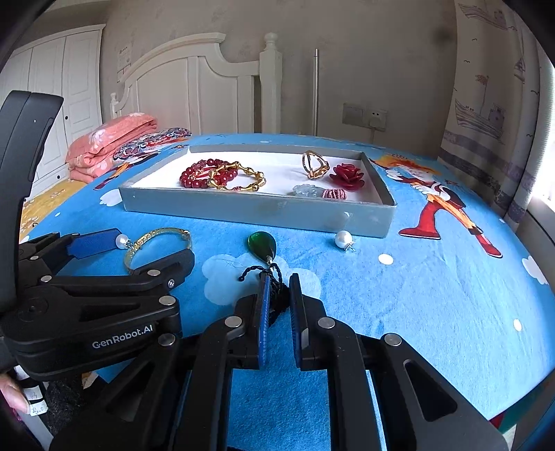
the spot at (330, 221) depth estimate:
17 cm
the spot at (371, 280) distance from lens:
14 cm
depth of the spot at (321, 223):
17 cm
Euclidean distance the spot at (371, 280) to the spot at (161, 277):
13 cm
depth gap the spot at (339, 151) vs the spot at (161, 277):
20 cm
